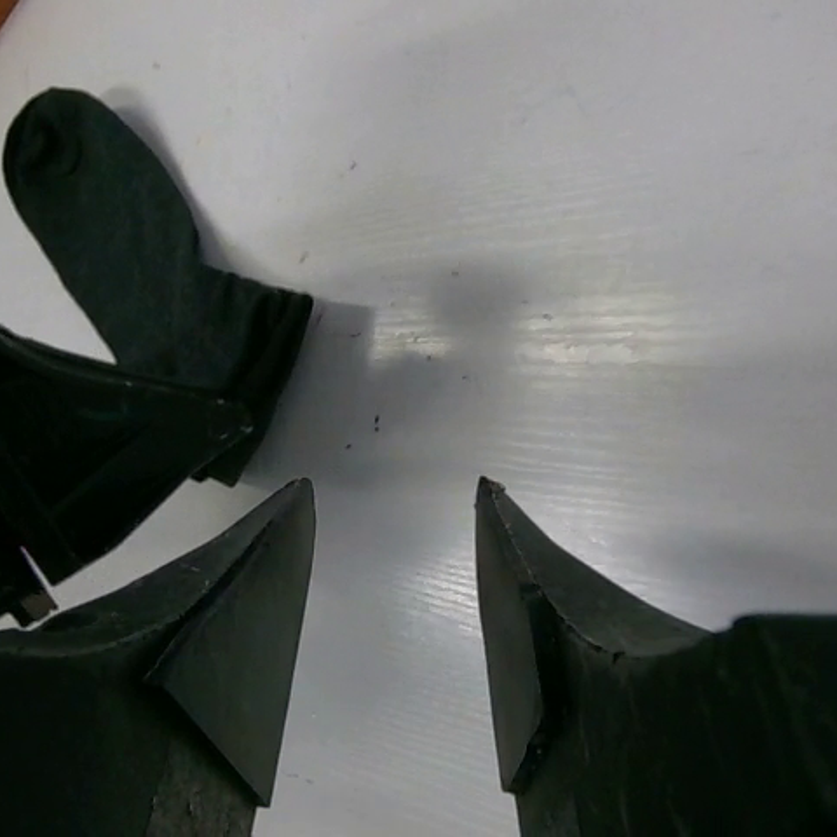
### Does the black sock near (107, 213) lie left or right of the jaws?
Left.

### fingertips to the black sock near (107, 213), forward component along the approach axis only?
About 21.7 centimeters.

